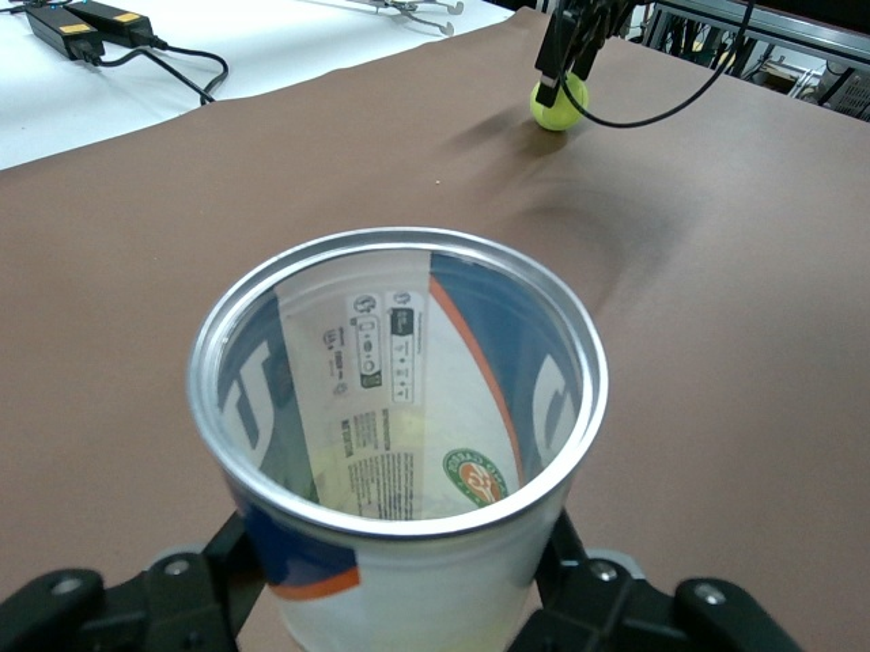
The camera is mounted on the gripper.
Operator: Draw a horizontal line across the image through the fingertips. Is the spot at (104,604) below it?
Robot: yes
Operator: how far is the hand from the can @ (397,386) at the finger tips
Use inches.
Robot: 1.9
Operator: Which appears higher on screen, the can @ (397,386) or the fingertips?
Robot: the can @ (397,386)
